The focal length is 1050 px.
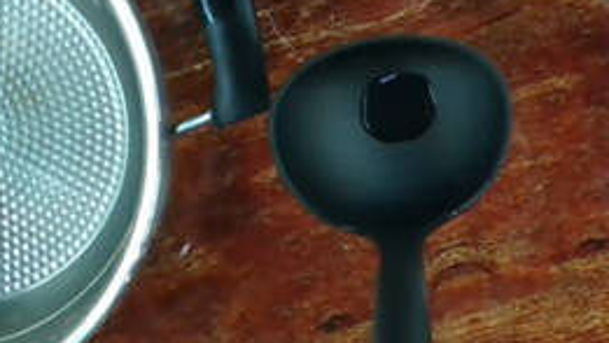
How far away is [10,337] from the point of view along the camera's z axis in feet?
1.930

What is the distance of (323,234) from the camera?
59.2cm

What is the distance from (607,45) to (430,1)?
0.326 ft

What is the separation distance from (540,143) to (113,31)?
237 mm

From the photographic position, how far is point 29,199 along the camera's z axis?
60.3 centimetres

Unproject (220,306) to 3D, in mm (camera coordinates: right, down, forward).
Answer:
(-47, 77, 605)

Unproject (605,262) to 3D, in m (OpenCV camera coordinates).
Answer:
(0.165, 0.050, 0.567)

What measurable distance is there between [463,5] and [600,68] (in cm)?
8.3

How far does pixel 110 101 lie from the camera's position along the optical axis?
59.1 cm

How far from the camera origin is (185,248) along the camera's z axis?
0.606m

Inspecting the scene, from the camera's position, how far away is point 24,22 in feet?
1.954

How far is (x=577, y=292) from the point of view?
0.571 m

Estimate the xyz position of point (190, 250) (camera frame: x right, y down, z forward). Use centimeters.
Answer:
(-6.4, 4.5, 60.6)

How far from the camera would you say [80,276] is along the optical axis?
1.933 feet

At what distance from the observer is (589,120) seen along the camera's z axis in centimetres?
56.3
